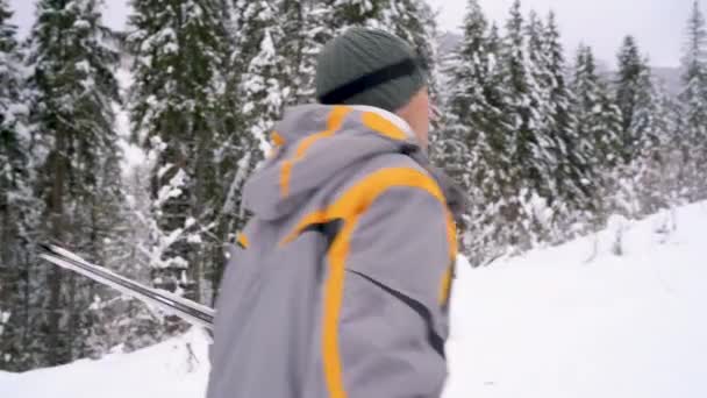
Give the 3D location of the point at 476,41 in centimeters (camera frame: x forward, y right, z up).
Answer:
(2769, 634, 814)

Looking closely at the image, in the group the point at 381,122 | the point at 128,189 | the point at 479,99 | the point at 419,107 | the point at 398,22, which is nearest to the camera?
the point at 381,122

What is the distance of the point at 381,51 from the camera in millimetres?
1479

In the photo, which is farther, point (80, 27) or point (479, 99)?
point (479, 99)

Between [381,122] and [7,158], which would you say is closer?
[381,122]

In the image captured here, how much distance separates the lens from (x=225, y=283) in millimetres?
1465

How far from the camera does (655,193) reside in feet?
34.7

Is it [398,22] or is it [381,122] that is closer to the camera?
[381,122]

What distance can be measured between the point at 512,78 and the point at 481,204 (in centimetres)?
748

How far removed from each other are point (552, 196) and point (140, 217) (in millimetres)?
22931

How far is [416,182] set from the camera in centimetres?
119

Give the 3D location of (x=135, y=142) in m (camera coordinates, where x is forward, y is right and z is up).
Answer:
(18.62, -7.58, 1.96)

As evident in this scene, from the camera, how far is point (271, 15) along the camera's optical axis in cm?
1878

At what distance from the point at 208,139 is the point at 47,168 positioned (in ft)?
19.6

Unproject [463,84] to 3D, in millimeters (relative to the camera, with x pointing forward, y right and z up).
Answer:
(28078, 5759, 6003)

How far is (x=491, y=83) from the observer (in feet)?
91.7

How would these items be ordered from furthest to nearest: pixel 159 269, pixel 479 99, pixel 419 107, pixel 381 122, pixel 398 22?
pixel 479 99
pixel 398 22
pixel 159 269
pixel 419 107
pixel 381 122

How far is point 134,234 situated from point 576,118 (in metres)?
26.7

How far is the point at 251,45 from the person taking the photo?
19.2 m

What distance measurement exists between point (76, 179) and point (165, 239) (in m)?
11.0

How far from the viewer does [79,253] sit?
19.0 m

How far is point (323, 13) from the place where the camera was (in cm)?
1664

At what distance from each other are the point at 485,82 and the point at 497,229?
8164mm
